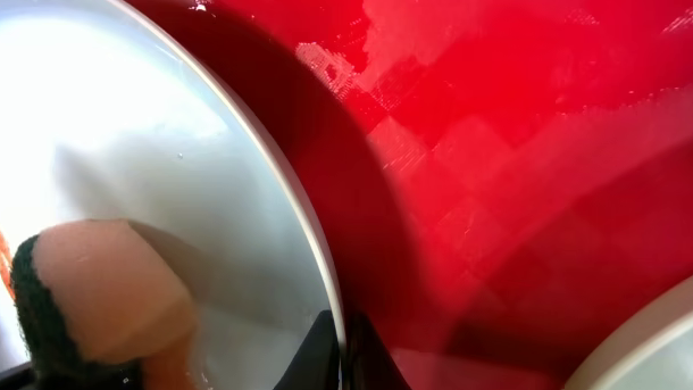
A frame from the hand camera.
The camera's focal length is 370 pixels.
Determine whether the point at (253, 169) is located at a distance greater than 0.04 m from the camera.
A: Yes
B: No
A
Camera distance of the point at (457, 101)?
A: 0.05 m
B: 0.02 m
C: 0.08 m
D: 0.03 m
C
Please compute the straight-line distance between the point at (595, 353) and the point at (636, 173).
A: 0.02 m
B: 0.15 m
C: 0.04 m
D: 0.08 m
C
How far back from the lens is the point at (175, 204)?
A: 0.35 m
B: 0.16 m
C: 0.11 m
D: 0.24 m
C
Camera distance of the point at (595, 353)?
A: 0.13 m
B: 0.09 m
B
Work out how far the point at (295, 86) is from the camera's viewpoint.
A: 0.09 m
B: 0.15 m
A
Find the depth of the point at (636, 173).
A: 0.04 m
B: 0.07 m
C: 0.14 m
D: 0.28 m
B
